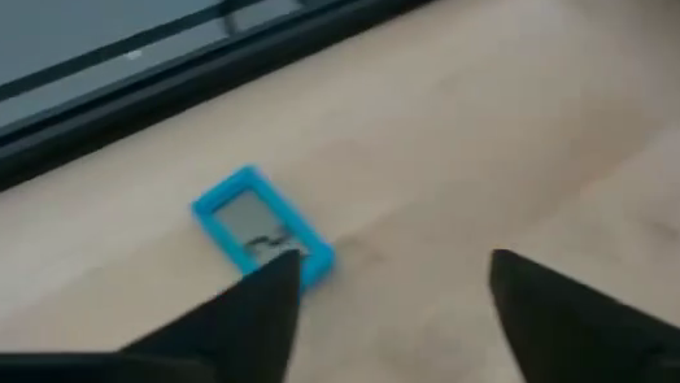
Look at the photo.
Question: quick q: the surface at (326, 256) under 10 cm from the cam? (yes/no)
Answer: no

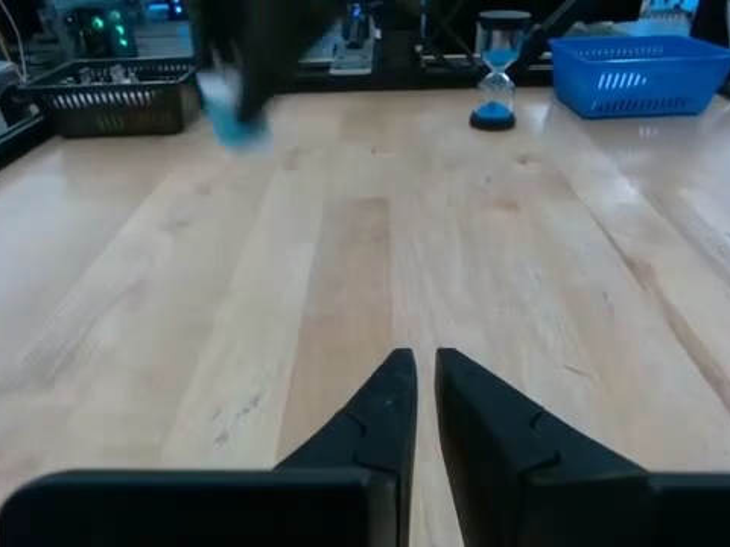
Question: quick q: the surface at (644, 316) under 18 cm from the cam? (yes/no)
Answer: no

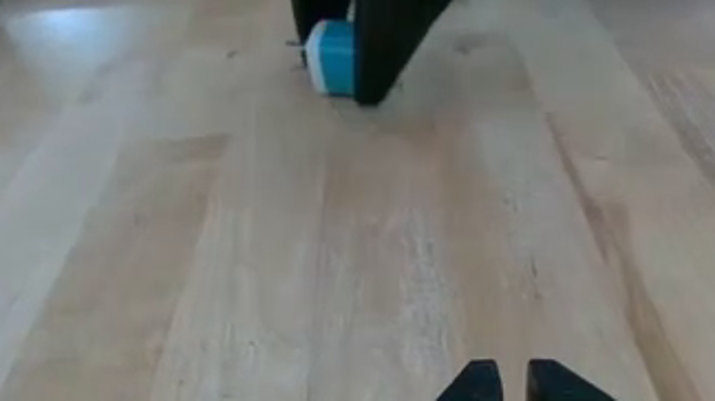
Question: quick q: the surface at (325, 225) under 60 cm from the cam? (yes/no)
Answer: yes

